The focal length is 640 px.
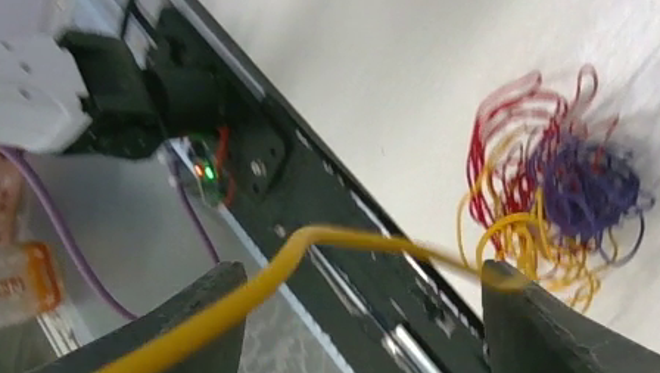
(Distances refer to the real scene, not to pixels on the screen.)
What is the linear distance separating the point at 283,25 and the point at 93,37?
5.37 inches

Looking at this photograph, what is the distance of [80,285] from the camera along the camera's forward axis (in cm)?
81.8

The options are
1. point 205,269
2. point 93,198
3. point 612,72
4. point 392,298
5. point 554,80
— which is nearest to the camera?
point 612,72

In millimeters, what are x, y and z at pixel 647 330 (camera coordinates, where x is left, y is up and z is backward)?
(-175, -79, -337)

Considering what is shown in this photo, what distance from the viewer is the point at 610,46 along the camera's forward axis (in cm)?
32.7

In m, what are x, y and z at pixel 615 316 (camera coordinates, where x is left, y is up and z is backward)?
(-0.161, -0.073, -0.349)

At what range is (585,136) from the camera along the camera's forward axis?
1.121 ft

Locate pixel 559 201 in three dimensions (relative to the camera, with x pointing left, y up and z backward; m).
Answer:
(-0.114, -0.007, -0.308)

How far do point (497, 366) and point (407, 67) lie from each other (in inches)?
12.32

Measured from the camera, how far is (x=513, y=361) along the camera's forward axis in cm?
11.5

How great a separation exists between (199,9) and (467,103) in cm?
28.3

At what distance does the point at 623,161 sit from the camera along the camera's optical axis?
1.071 ft

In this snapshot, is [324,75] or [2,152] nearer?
[324,75]

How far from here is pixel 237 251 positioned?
1.895ft

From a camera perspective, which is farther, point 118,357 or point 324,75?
point 324,75

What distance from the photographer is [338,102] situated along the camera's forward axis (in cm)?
46.8

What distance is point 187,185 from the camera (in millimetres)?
617

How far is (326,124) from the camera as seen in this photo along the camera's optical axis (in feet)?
1.573

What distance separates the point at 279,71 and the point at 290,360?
0.804ft

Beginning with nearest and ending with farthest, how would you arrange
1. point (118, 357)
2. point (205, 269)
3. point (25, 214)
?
point (118, 357), point (205, 269), point (25, 214)

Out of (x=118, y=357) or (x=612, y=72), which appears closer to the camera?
(x=118, y=357)

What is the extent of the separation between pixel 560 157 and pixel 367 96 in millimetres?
158

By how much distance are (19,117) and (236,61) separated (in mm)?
187
